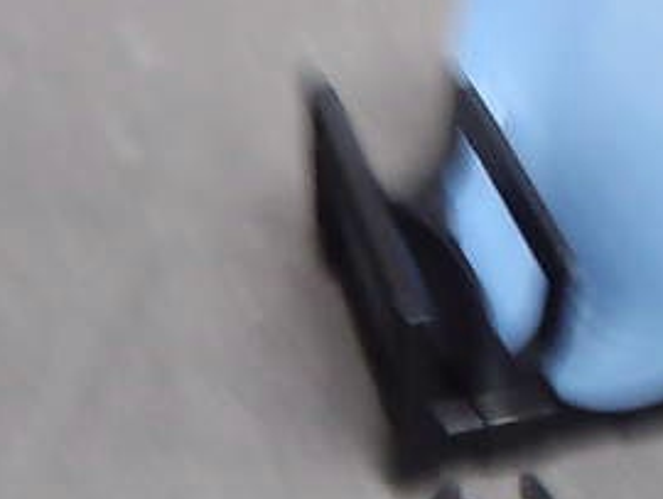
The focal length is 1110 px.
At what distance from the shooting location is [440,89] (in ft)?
1.763

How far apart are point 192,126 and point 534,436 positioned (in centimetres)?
23.4

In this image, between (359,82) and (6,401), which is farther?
(359,82)

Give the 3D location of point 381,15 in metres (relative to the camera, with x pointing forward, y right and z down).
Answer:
(0.589, 0.026, -0.123)

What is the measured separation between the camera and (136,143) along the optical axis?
50.7 centimetres

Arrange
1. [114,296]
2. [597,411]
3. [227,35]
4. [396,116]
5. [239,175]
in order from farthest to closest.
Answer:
[227,35] > [396,116] > [239,175] > [114,296] > [597,411]

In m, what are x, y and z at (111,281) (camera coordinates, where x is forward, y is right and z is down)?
(0.439, -0.082, 0.012)

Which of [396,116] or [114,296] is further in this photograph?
[396,116]

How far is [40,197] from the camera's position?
0.478 meters

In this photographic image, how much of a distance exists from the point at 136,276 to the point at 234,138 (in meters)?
0.096

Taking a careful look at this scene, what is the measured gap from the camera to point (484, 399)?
0.354 m

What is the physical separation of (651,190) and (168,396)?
0.179 m

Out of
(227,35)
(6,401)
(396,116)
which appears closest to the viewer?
(6,401)

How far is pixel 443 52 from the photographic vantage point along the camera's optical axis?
0.561 meters

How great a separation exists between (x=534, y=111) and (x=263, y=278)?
12.2cm

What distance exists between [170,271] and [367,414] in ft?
0.344

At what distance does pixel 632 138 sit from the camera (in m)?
0.371

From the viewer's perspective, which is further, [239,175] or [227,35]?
[227,35]

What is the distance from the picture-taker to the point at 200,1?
60.1cm

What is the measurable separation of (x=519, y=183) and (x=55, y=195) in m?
0.213

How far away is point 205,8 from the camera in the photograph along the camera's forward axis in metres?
0.594

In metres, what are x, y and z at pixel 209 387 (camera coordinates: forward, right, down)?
(0.396, -0.041, 0.048)

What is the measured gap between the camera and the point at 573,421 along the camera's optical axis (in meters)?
0.359
